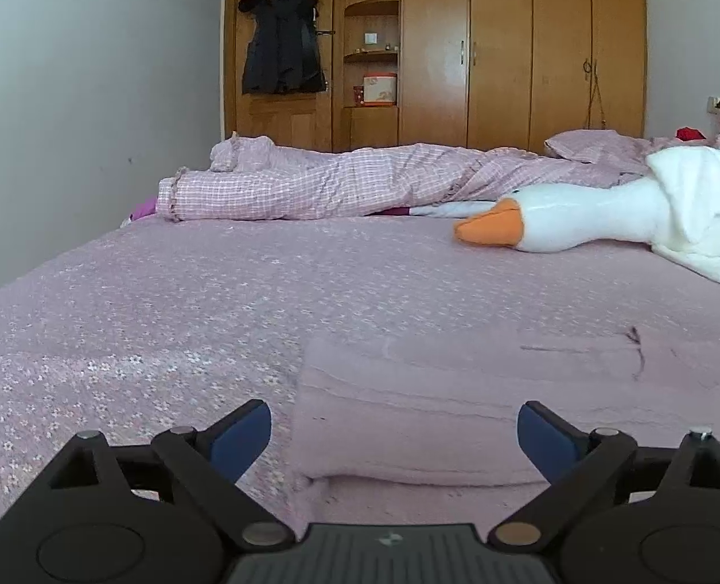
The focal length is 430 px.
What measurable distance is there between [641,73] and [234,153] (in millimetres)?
2598

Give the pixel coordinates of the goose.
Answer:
[640, 216]

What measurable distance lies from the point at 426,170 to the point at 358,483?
82.9 cm

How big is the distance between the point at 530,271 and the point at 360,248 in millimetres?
284

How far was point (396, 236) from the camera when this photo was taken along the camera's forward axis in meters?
0.797

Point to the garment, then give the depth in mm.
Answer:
(479, 406), 334 mm

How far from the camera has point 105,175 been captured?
6.154 ft

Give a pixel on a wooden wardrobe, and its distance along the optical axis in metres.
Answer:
(525, 44), 2.210 metres

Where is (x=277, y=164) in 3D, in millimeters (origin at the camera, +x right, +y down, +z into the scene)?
(-236, -361, 1174)

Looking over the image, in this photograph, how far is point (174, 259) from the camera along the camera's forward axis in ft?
2.244

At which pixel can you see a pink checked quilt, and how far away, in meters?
[336, 188], 0.930 meters

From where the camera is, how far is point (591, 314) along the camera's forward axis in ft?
1.645

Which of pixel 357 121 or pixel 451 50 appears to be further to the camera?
pixel 357 121

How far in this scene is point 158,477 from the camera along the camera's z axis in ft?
0.286

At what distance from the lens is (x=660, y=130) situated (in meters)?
2.071

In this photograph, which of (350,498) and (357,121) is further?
(357,121)

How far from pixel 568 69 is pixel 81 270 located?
8.984 ft

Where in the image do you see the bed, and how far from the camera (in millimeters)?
(164, 314), 506 millimeters

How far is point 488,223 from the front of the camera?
2.350 feet

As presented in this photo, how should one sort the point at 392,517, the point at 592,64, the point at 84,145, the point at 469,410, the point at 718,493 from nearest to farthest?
the point at 718,493 < the point at 392,517 < the point at 469,410 < the point at 84,145 < the point at 592,64

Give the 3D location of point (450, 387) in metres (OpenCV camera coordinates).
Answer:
(0.077, 0.081, 0.360)

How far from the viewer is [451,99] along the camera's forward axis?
2416mm
